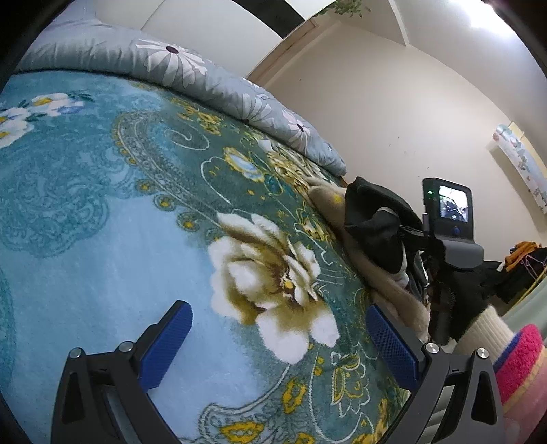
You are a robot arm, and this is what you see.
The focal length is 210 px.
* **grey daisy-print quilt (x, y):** (212,81)
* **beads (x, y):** not in view
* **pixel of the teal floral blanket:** (102,239)
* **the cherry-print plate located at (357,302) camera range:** no cherry-print plate visible
